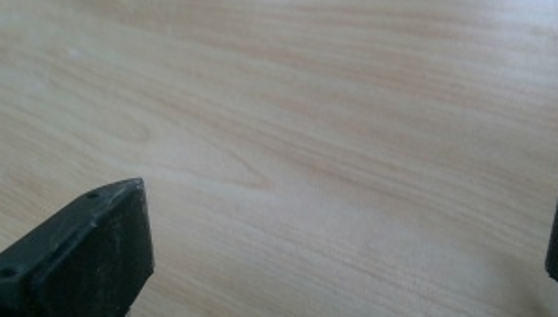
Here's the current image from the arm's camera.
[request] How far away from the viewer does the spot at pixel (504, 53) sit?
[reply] 14.7 cm
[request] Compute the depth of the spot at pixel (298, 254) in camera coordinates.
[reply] 12.4 cm
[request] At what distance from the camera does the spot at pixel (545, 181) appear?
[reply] 11.9 cm
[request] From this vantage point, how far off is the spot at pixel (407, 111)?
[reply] 14.0 cm
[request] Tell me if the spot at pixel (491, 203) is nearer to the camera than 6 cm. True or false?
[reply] false
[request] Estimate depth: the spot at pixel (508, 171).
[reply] 12.3 cm
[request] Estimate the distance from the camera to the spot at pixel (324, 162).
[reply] 13.5 cm
